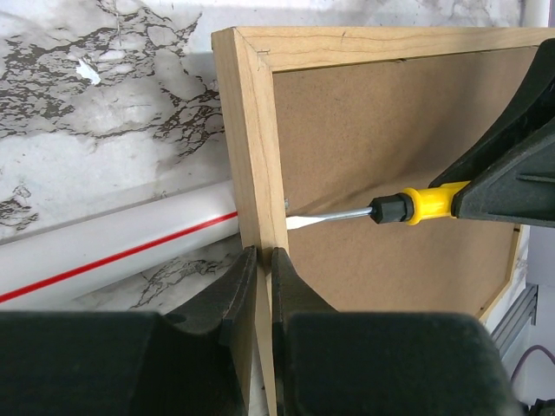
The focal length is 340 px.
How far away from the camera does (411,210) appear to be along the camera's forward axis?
16.8cm

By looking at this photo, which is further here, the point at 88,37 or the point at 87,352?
the point at 88,37

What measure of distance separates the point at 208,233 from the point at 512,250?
1.530 ft

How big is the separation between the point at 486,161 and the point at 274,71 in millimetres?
134

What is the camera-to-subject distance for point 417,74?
20.5cm

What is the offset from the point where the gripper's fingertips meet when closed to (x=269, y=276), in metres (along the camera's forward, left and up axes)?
(0.003, -0.002, -0.010)

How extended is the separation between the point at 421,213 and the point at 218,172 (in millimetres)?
104

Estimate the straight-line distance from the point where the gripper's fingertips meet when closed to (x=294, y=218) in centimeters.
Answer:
2.5

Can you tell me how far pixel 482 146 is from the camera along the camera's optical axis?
187mm

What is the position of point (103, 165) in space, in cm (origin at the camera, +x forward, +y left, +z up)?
(13.6, 7.1, 1.9)

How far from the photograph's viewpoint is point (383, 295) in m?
0.245

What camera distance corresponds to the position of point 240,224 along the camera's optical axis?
0.489ft

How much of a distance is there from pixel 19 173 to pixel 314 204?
12.2 centimetres

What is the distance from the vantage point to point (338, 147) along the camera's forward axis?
0.174 metres

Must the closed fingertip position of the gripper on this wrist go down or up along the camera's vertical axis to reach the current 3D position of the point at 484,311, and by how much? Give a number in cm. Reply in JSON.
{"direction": "down", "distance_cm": 10.5}

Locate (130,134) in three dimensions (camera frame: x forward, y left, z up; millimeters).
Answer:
(142, 63, 32)

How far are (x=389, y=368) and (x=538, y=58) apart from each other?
0.794ft

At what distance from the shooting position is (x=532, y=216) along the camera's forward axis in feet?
0.584

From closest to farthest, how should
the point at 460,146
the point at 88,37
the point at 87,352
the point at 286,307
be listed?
the point at 87,352 < the point at 286,307 < the point at 88,37 < the point at 460,146

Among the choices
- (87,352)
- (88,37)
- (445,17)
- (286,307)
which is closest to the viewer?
(87,352)

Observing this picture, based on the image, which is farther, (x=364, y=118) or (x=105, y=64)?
(x=364, y=118)

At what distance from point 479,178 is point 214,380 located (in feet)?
0.525

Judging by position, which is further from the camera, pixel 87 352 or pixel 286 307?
pixel 286 307

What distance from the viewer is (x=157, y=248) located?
130 millimetres

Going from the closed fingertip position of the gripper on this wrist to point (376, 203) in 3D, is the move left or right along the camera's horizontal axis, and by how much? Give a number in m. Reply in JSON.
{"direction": "right", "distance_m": 0.055}

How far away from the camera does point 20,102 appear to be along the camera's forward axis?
0.382 ft

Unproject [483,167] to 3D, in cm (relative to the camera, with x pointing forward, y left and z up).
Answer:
(19.0, -11.5, 2.5)
